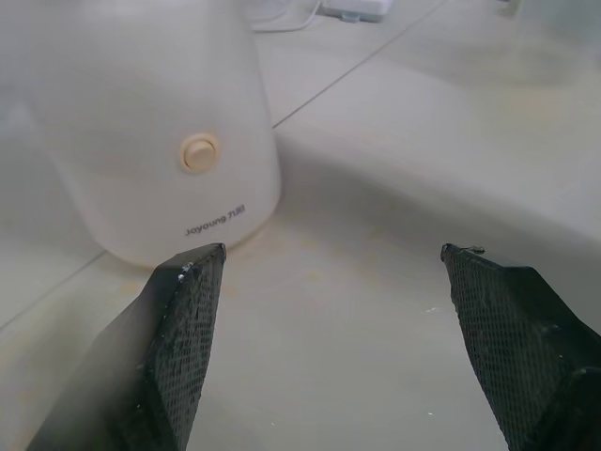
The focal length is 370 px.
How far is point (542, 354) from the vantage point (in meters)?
0.060

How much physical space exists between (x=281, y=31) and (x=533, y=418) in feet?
1.598

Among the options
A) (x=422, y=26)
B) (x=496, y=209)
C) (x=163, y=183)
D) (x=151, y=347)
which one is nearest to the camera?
(x=151, y=347)

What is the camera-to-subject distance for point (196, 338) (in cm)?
7.5

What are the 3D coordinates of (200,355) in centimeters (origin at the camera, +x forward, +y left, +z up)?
(7.7, 2.0, -2.7)

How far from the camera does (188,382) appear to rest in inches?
2.72

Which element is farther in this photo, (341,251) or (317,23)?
(317,23)

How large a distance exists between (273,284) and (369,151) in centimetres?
14.8

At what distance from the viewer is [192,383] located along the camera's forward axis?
7.2cm

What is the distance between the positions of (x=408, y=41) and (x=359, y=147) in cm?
23.1

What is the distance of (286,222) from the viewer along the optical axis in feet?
0.827

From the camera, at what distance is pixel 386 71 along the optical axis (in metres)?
0.397

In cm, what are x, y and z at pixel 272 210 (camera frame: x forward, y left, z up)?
(25.3, 1.7, 1.0)

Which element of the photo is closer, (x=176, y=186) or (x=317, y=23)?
(x=176, y=186)

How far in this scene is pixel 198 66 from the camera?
162 millimetres

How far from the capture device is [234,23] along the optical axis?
0.571 feet

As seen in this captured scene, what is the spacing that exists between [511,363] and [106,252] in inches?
9.45

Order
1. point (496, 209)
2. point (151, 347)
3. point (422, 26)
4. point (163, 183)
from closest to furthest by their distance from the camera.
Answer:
point (151, 347) < point (163, 183) < point (496, 209) < point (422, 26)

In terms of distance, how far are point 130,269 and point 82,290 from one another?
0.029 meters

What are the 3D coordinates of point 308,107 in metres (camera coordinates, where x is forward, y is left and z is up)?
(0.348, -0.010, 0.112)

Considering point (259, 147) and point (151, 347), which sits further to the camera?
point (259, 147)

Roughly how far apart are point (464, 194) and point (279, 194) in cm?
13.6

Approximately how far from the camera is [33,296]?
0.715ft
